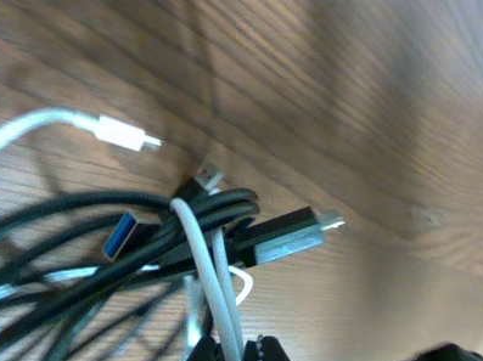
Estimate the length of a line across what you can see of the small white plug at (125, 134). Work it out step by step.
True span ≈ 3.1 cm
Edge pixels: (97, 125), (159, 146)
Span in the image = √((159 − 97)² + (146 − 125)²) = 65 px
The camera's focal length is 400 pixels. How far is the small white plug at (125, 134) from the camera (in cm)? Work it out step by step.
Depth = focal length × true span ÷ span in the image = 400 × 3.1 ÷ 65 = 19.1 cm
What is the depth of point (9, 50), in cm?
14.7
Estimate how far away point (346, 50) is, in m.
0.26
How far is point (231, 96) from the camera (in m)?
0.22
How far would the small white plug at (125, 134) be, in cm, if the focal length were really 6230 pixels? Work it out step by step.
Depth = focal length × true span ÷ span in the image = 6230 × 3.1 ÷ 65 = 297.1 cm
